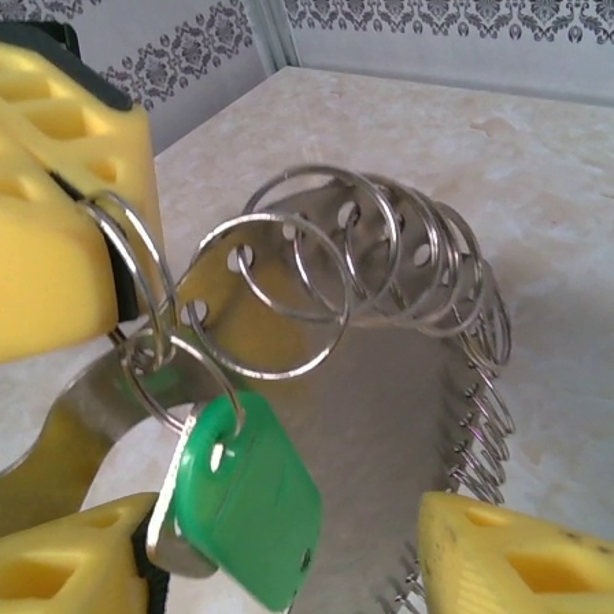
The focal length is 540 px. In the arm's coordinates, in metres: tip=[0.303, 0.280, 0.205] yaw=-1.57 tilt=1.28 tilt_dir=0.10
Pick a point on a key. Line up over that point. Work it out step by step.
Key: pixel (243, 495)
Going straight down, the gripper lands at: (294, 519)
Gap right in the image ≈ -0.003 m
Gap up in the image ≈ -0.003 m
Image right, in the arm's axes = (cos(yaw), sin(yaw)) = (cos(-1.57), sin(-1.57)) = (0.001, -1.000)
Image up, in the arm's axes = (-sin(yaw), cos(yaw)) = (1.000, 0.001)
Move = gap right · image right + gap up · image up = -0.003 · (0.001, -1.000) + (-0.003) · (1.000, 0.001) = (-0.003, 0.003) m
Goal = tip + move = (0.303, 0.280) + (-0.003, 0.003) = (0.300, 0.283) m
Distance to move = √((-0.003)² + 0.003²) = 0.004 m
Already lined up (within 0.02 m)? 0.004 < 0.02, so yes
